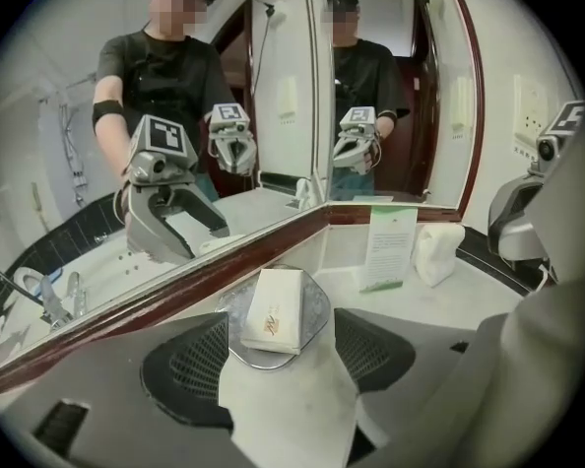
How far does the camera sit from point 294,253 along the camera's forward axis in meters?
0.20

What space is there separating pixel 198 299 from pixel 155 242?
0.253ft

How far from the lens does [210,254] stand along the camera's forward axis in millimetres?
118

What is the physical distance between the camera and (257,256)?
0.15 meters

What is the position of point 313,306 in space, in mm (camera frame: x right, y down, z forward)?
(21, 70, 134)

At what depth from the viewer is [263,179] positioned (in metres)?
0.75

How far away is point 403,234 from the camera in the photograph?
0.703ft

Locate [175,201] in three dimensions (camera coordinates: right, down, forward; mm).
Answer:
(-168, -49, 177)

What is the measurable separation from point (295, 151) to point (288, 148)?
0.04 meters

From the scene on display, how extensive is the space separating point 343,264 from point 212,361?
10.18 inches

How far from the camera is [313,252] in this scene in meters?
0.23

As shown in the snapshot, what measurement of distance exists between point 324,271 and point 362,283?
7.5 centimetres

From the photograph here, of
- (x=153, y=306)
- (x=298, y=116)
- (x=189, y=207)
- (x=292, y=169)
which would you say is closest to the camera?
(x=153, y=306)

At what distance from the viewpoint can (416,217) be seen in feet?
0.69

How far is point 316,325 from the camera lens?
0.386ft

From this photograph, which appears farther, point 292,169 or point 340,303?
point 292,169

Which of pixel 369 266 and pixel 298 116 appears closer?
pixel 369 266

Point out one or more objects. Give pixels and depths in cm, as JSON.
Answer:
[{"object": "soap dish", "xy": [320, 304], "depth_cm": 13.6}]
